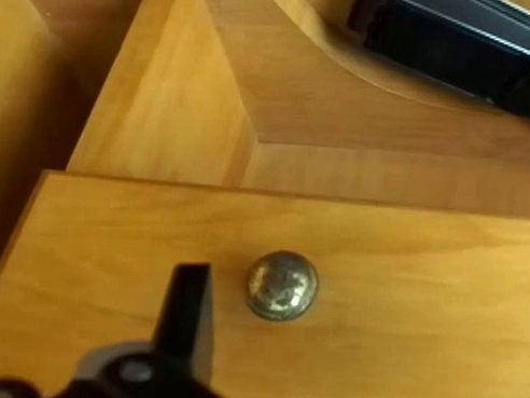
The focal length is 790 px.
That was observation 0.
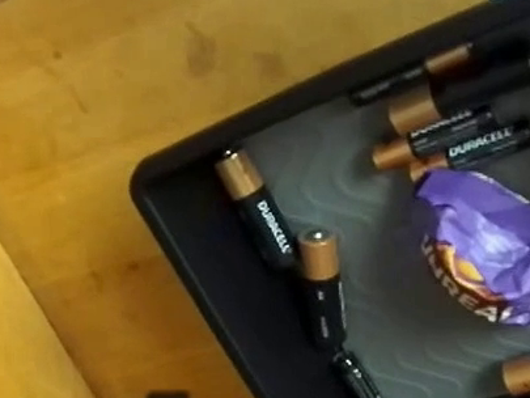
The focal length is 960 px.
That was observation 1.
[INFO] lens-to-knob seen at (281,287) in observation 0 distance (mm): 222
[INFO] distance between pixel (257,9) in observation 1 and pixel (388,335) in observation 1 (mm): 133
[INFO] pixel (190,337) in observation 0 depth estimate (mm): 127
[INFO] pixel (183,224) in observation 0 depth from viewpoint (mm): 260
